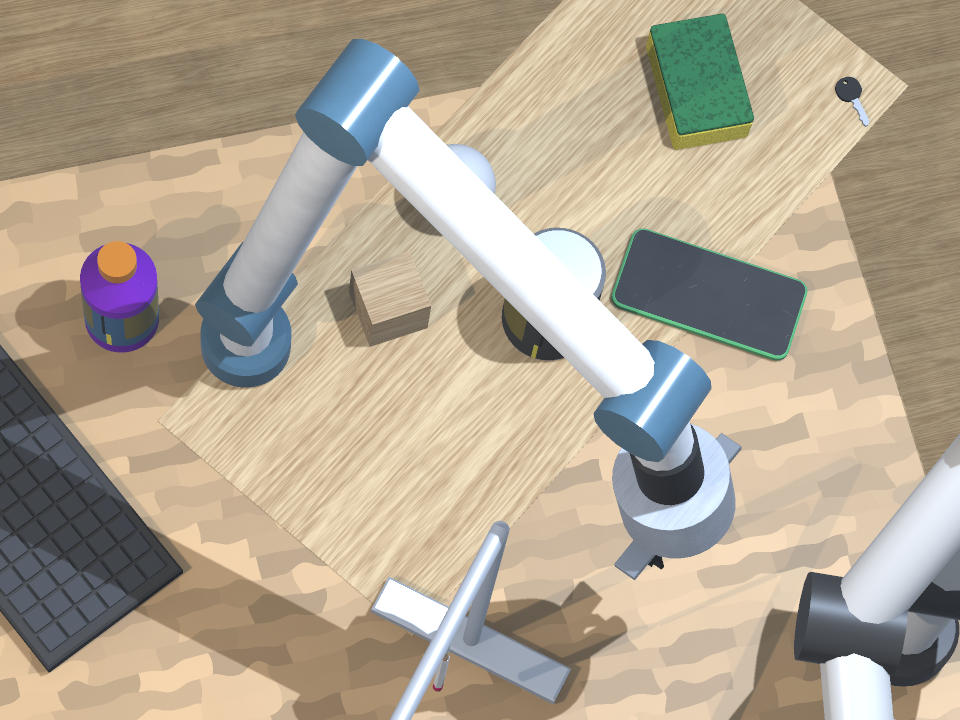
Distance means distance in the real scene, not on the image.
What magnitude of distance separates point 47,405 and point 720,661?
0.569 meters

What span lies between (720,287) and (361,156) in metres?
0.658

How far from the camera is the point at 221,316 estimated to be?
2.444 m

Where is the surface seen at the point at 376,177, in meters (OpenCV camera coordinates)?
(-0.085, -0.151, 2.634)

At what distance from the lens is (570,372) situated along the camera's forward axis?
8.481 feet

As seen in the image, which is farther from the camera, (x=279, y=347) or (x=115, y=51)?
(x=115, y=51)

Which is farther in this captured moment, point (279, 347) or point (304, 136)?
point (279, 347)

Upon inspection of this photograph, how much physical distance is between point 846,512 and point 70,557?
24.37 inches

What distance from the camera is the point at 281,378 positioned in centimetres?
256.5

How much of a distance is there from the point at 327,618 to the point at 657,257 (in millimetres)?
408

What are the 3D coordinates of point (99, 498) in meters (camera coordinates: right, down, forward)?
(-0.299, 0.109, 2.503)

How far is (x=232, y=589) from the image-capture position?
8.206 feet

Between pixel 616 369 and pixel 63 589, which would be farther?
pixel 63 589

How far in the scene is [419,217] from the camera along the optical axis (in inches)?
103.27

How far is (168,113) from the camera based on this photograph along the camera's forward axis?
358.5 cm

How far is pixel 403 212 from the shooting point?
2623mm

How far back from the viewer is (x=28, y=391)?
253.1cm
